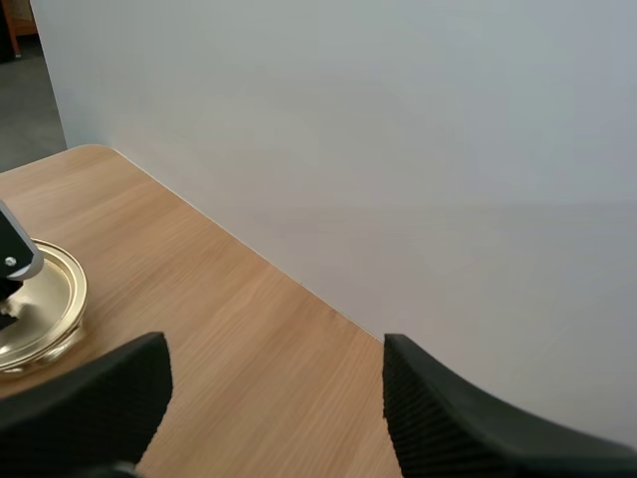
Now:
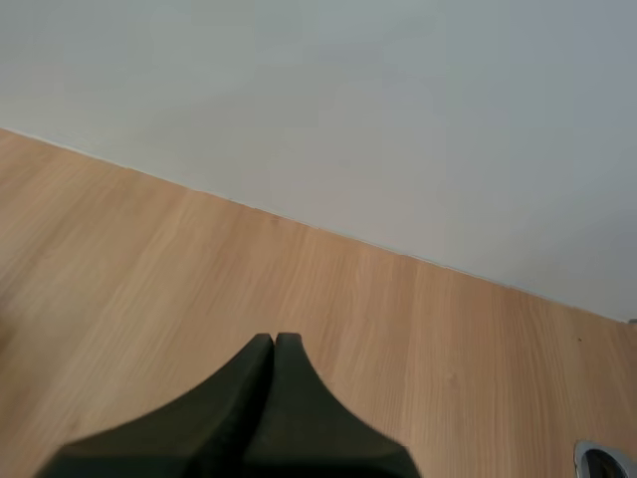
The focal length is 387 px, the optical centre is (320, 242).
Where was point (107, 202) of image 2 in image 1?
[204, 257]
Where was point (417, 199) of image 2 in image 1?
[462, 341]
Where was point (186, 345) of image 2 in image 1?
[230, 403]
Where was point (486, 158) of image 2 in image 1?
[532, 330]
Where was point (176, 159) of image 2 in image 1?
[270, 240]
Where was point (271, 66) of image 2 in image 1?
[373, 204]
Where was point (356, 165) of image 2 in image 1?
[417, 297]
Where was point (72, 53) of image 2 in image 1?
[225, 146]
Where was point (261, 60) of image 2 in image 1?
[367, 198]
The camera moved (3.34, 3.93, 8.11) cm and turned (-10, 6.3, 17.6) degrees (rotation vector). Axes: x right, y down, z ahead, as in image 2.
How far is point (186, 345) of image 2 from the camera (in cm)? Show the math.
Match in image 1: (230, 403)
Lens distortion: small
Without the rotation = (230, 403) rotated by (10, -6.3, -17.6) degrees = (233, 357)
Parallax in x = 233 - 186 = 47 px
Pixels from centre = 233 - 320 = -87 px
Depth = (focal length × move right - pixels from centre × move ahead) / parallax = (387 × 3.34 - (-87) × 8.11) / 47 = (1292.58 - (-705.57)) / 47 = 1998.15 / 47 = 42.5 cm
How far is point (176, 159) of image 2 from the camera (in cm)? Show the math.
Match in image 1: (270, 240)
Lens distortion: small
Without the rotation = (270, 240) rotated by (10, -6.3, -17.6) degrees = (217, 195)
Parallax in x = 217 - 176 = 41 px
Pixels from centre = 217 - 320 = -103 px
Depth = (focal length × move right - pixels from centre × move ahead) / parallax = (387 × 3.34 - (-103) × 8.11) / 41 = (1292.58 - (-835.33)) / 41 = 2127.91 / 41 = 51.9 cm
